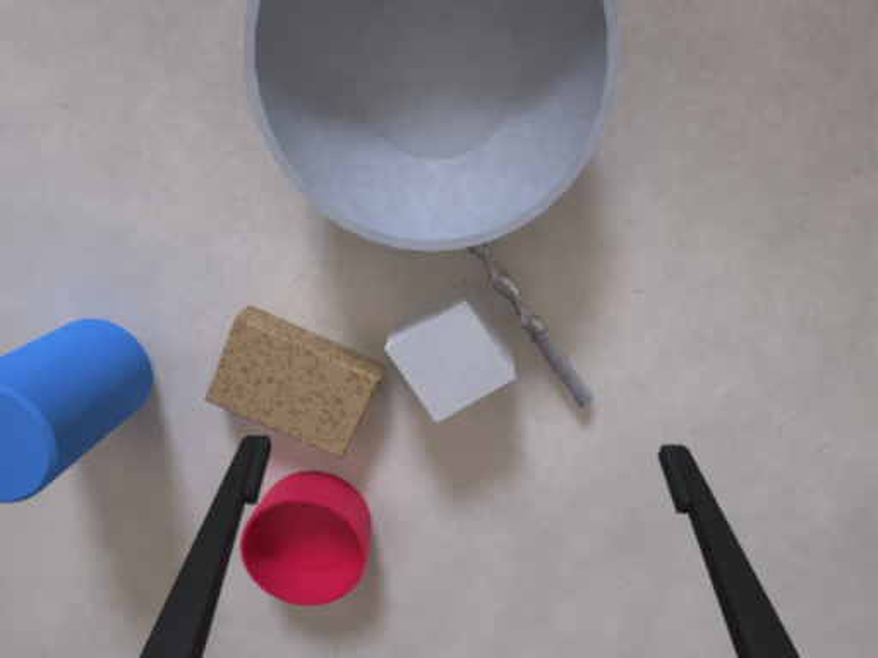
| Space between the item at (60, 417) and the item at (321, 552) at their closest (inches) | 2.2 |
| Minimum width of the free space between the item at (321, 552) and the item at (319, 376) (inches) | 0.6 |
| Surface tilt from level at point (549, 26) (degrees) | 52 |
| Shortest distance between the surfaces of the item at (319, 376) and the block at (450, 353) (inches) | 0.5 |
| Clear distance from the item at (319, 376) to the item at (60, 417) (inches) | 1.0 |
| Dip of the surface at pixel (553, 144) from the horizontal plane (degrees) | 64 |
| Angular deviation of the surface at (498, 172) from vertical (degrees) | 39 |
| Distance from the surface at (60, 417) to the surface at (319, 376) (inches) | 3.0 |
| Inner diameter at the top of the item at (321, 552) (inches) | 1.7 |
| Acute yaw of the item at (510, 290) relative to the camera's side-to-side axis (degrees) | 54 |
